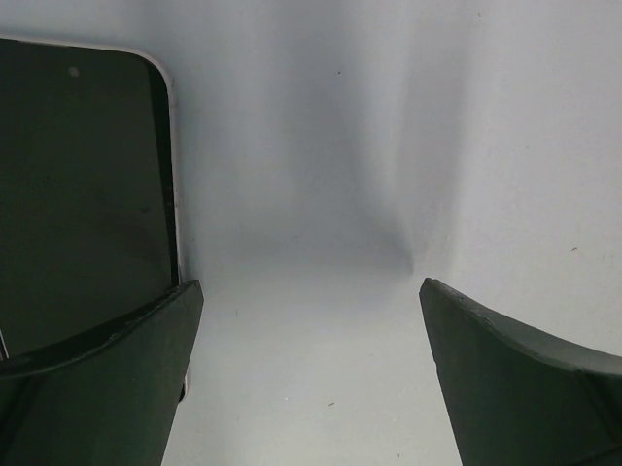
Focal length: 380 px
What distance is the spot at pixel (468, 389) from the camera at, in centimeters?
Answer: About 10.3 cm.
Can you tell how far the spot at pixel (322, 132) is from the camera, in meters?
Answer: About 0.135 m.
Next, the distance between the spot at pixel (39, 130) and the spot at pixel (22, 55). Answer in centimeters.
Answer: About 2.2 cm.
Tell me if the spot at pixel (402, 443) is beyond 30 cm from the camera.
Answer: No.
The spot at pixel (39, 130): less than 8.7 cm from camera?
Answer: No.
